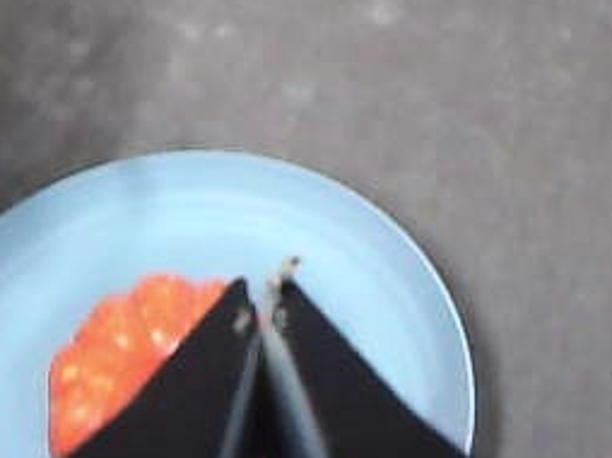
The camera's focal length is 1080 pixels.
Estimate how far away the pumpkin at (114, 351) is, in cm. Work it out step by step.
Physical span ~ 6.1 cm
Opposite edges: (49, 427), (180, 276)
Span in the image = sqrt((180 - 49)**2 + (427 - 276)**2) = 200 px
Distance = focal length * physical span / span in the image = 1080 * 6.1 / 200 = 32.9 cm
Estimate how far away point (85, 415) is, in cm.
32.1
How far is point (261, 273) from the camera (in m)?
0.416
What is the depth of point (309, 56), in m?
0.501
